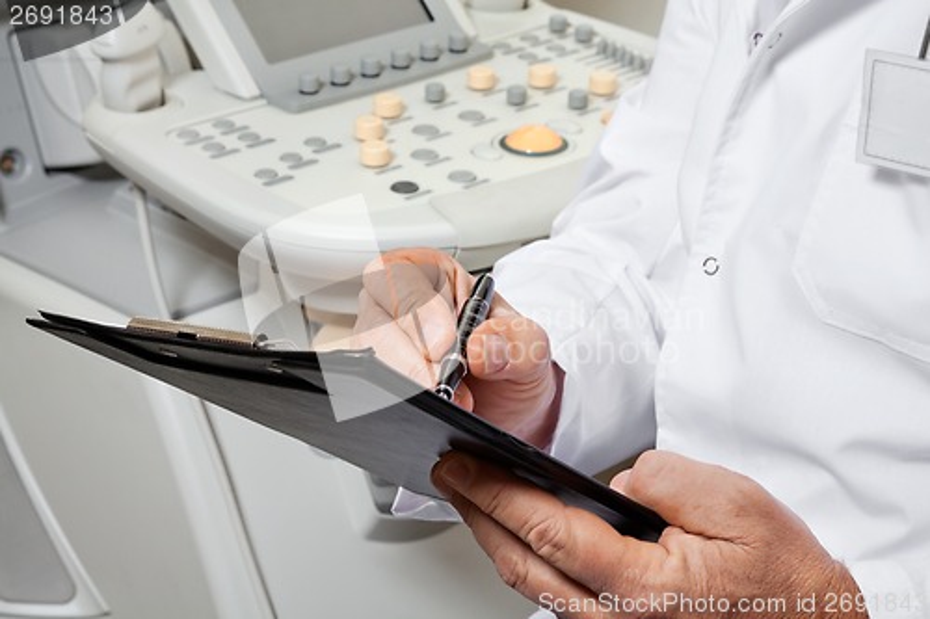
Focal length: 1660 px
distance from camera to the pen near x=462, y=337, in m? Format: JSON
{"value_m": 0.915}
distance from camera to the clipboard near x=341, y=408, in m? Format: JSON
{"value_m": 0.761}
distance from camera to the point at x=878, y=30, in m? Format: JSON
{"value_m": 0.955}
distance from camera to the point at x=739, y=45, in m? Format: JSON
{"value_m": 1.051}
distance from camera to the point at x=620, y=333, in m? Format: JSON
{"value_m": 1.085}
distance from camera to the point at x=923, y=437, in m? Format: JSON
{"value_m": 0.914}
